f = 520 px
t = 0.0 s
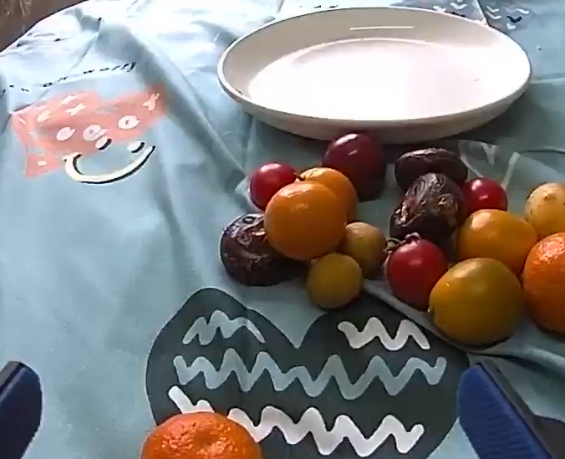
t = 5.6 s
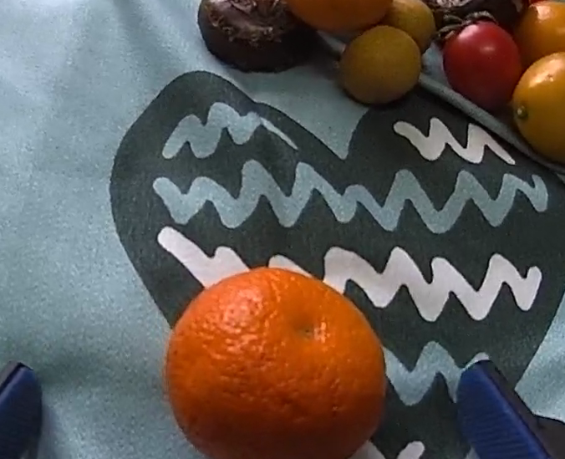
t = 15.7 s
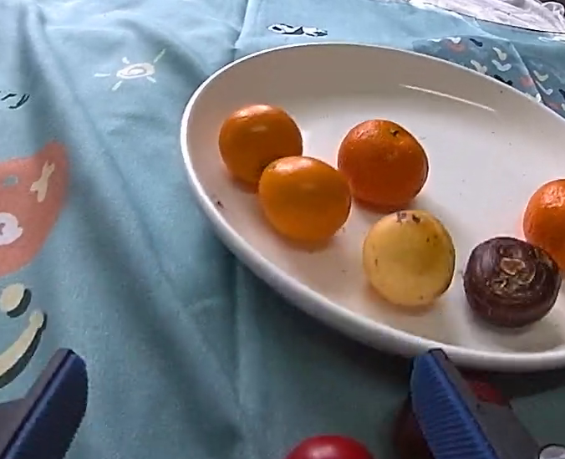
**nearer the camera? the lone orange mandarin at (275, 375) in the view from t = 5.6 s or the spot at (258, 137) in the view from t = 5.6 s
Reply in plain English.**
The nearer to the camera, of the lone orange mandarin at (275, 375) in the view from t = 5.6 s and the spot at (258, 137) in the view from t = 5.6 s, is the lone orange mandarin at (275, 375) in the view from t = 5.6 s.

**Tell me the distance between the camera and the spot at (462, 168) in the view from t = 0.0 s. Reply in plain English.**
The range from the camera to the spot at (462, 168) in the view from t = 0.0 s is 11 inches.

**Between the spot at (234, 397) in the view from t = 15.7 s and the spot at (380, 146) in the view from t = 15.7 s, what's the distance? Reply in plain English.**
distance from the spot at (234, 397) in the view from t = 15.7 s to the spot at (380, 146) in the view from t = 15.7 s is roughly 5 inches

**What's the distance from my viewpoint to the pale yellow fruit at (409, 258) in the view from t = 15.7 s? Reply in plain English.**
In camera coordinates, the pale yellow fruit at (409, 258) in the view from t = 15.7 s has a depth of 7 inches.

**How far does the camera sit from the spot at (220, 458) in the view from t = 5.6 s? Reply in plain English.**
The camera's distance to the spot at (220, 458) in the view from t = 5.6 s comes out to 4 inches.

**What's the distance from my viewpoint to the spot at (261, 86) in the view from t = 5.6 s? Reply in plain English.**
Judging by eye, the spot at (261, 86) in the view from t = 5.6 s is 7 inches from the camera.

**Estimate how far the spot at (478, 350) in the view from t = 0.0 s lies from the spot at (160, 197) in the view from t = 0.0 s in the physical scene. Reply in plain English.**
The real-world distance between the spot at (160, 197) in the view from t = 0.0 s and the spot at (478, 350) in the view from t = 0.0 s is approximately 8 inches.

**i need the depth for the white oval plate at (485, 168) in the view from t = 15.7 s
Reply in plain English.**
In camera coordinates, the white oval plate at (485, 168) in the view from t = 15.7 s has a depth of 11 inches.

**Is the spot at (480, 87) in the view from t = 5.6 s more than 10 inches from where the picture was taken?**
No.

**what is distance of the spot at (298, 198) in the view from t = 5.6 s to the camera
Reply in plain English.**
The range from the camera to the spot at (298, 198) in the view from t = 5.6 s is 6 inches.

